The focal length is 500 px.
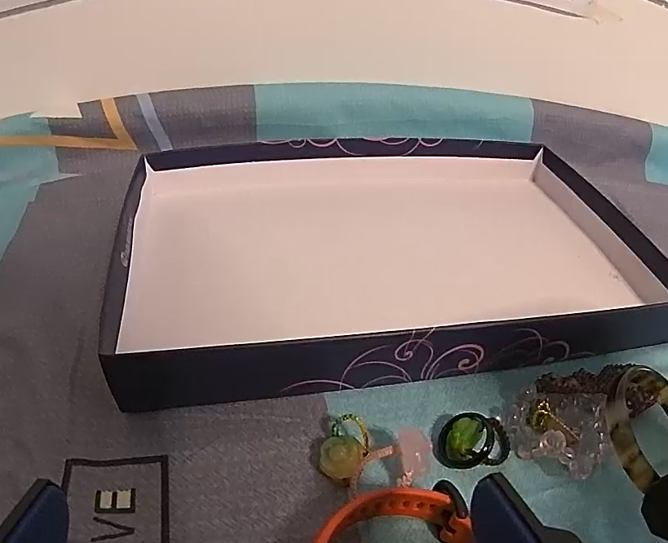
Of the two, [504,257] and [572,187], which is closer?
[504,257]

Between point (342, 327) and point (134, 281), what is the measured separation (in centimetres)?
10.9

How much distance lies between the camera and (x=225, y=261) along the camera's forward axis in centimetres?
26.2

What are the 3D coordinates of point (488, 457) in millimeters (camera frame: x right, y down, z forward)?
(60, 67, 173)

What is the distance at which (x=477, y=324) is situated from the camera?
19.1cm

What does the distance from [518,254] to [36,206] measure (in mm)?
318

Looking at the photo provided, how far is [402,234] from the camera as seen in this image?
0.295 metres

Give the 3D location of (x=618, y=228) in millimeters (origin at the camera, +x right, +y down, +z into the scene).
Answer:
(188, -34, 292)

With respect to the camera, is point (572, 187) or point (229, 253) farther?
point (572, 187)

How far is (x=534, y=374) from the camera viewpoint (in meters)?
0.213

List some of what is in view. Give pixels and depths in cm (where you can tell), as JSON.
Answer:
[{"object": "mottled green bangle", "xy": [660, 439]}, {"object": "open dark blue box", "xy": [395, 373], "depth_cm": 19.8}, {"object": "green ring", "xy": [466, 440]}, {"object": "pale green charm", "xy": [339, 455], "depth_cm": 16.5}]

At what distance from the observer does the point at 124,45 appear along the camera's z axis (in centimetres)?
35.0

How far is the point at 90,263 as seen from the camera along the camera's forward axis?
0.835 ft

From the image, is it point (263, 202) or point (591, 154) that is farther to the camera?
point (591, 154)

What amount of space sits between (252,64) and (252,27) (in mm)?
32

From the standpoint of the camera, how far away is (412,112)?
0.412 meters

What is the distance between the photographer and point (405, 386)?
0.203 m

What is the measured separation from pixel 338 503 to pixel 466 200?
23.7 cm
